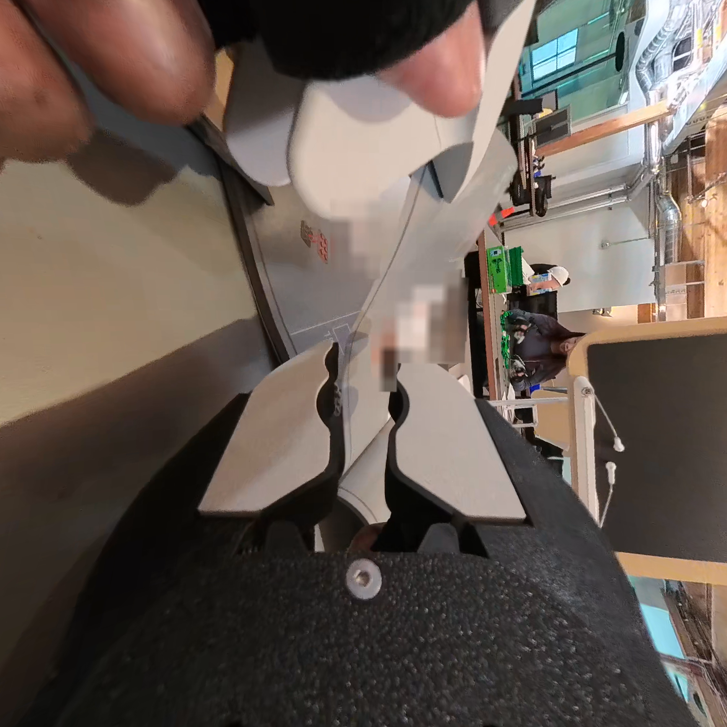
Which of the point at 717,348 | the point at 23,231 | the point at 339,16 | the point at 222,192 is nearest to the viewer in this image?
the point at 339,16

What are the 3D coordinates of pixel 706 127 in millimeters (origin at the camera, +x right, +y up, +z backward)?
(4954, 3393, -4456)

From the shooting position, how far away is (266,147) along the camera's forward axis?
8.6 centimetres

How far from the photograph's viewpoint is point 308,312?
0.178 meters

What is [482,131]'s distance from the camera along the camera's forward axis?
0.081m

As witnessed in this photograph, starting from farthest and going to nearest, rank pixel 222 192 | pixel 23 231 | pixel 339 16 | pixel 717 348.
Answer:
pixel 717 348, pixel 222 192, pixel 23 231, pixel 339 16

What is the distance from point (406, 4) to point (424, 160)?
1.62 inches

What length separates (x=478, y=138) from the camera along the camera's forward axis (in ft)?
0.268

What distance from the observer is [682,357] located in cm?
37.4

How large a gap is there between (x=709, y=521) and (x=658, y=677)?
54.5 centimetres

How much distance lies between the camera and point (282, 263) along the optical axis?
165 mm

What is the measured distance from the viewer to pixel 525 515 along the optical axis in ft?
0.209

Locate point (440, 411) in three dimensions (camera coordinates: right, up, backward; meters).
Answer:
(0.022, -0.014, -0.090)

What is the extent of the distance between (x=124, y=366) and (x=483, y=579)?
0.396 feet

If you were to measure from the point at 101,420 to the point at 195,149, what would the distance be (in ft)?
0.375

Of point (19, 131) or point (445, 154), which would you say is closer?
point (19, 131)

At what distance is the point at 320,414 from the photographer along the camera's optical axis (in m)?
0.097

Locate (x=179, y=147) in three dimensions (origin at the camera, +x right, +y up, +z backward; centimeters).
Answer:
(-7.5, 8.8, -12.5)

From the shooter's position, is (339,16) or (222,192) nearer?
(339,16)

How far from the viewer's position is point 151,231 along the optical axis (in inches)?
4.51

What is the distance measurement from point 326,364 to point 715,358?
0.499 meters

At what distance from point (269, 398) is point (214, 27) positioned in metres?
0.087

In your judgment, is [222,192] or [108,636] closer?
[108,636]
